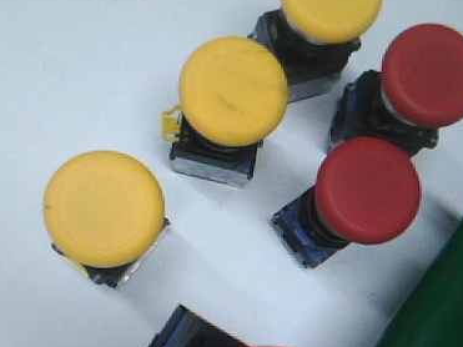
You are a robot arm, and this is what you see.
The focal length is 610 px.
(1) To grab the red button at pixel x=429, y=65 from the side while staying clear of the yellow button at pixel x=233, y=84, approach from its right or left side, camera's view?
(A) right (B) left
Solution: A
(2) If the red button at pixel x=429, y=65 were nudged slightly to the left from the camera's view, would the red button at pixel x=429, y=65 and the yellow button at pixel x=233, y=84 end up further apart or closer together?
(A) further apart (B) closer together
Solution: B
